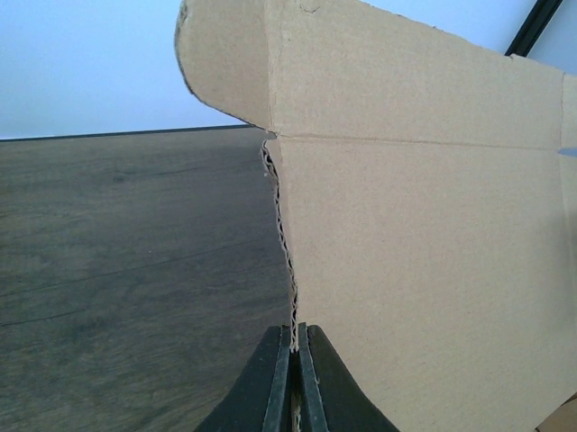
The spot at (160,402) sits twenty-six centimetres from the camera.
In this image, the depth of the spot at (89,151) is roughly forty-four centimetres.
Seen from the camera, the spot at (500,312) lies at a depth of twenty-one centimetres.
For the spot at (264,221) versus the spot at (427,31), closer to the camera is the spot at (427,31).
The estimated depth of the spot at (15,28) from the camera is thirty-eight centimetres.
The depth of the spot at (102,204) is thirty-eight centimetres.
